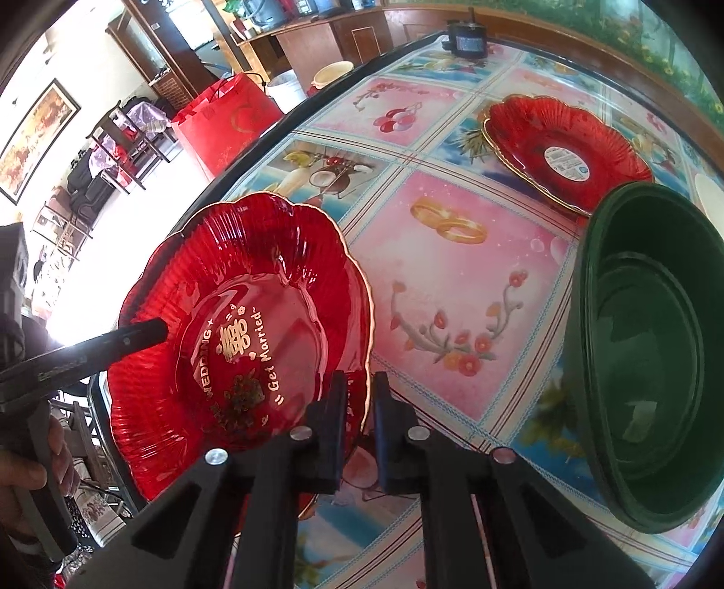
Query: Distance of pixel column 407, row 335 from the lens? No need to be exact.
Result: About 15 centimetres from the camera.
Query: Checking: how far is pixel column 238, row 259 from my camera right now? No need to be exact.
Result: That's 18 centimetres.
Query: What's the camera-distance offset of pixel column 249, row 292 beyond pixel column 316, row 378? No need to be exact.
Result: It's 3 centimetres deeper.
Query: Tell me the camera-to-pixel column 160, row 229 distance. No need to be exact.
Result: Estimated at 158 centimetres.
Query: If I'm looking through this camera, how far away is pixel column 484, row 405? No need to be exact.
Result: I'd say 13 centimetres.
